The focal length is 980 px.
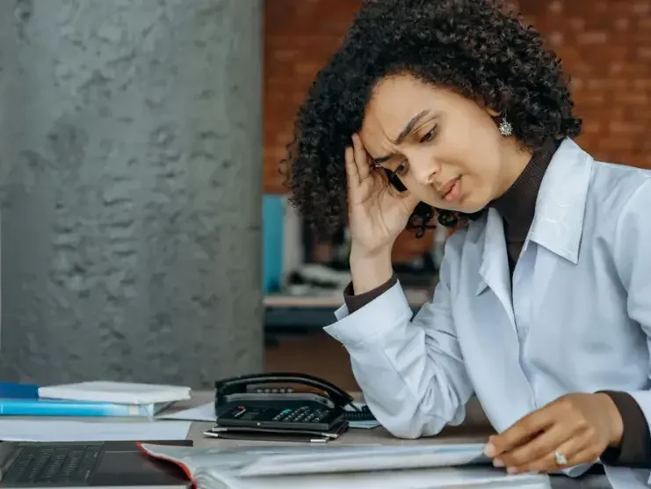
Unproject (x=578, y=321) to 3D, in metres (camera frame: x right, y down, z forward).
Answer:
(0.31, 0.09, 1.20)

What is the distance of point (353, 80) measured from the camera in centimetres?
133

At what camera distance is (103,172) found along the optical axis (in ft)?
5.83

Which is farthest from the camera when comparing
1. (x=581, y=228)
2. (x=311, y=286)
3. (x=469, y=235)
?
(x=311, y=286)

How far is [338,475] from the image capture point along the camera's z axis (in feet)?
3.13

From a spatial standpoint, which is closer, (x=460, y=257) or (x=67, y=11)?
(x=460, y=257)

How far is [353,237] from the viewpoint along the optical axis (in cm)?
144

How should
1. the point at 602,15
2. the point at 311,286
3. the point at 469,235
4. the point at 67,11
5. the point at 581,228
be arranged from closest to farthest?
the point at 581,228 → the point at 469,235 → the point at 67,11 → the point at 311,286 → the point at 602,15

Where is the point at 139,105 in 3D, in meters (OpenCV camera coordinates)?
(-0.34, -0.25, 1.78)

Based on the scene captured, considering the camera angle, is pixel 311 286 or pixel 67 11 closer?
pixel 67 11

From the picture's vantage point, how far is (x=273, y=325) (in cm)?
388

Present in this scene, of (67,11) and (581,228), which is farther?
(67,11)

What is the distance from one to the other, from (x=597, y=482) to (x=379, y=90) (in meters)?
0.55

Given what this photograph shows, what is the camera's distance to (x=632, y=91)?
5699 mm

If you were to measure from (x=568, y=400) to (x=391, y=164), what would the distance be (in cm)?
43

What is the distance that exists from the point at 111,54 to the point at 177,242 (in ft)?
1.17

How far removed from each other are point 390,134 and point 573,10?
4.85 metres

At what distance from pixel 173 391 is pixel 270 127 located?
444cm

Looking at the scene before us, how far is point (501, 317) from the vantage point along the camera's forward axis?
134 cm

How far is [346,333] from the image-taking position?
1357mm

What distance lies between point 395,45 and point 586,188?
0.31 metres

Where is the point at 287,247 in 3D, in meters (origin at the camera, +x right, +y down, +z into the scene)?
(-0.17, 0.01, 4.54)

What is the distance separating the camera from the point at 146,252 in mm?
1795
